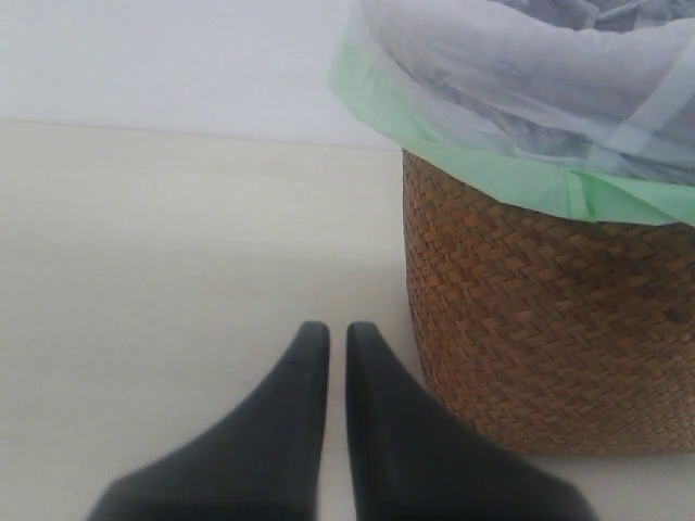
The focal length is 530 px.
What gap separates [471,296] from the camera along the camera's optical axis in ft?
0.839

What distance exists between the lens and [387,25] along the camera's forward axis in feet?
0.720

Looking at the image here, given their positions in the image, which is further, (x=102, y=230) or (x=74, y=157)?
(x=74, y=157)

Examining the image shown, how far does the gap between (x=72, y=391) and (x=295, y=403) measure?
0.309 m

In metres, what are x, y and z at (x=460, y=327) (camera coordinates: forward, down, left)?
(0.276, 0.047, -0.059)

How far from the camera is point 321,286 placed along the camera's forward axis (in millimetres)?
436

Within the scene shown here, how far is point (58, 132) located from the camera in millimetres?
654

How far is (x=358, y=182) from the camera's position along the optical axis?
587 millimetres

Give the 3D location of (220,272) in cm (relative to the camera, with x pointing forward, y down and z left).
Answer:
(44.2, 3.0, 10.3)

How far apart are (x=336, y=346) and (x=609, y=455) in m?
0.174

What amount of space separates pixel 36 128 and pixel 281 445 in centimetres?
71.3

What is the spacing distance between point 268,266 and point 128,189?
198mm

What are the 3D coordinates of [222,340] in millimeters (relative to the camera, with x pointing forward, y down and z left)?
(379, 74, 87)

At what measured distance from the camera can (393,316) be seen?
0.410 m

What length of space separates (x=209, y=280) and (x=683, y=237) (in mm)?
336

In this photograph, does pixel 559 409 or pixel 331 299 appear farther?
pixel 331 299

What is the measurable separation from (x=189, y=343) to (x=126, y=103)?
388 mm

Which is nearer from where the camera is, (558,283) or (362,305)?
(558,283)

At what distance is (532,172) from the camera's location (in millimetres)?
189

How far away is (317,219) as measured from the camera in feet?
1.714

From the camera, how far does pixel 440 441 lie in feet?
0.240

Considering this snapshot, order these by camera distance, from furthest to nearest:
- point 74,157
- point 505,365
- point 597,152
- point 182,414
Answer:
point 74,157 → point 182,414 → point 505,365 → point 597,152

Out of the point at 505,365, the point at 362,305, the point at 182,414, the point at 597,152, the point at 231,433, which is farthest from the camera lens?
the point at 362,305
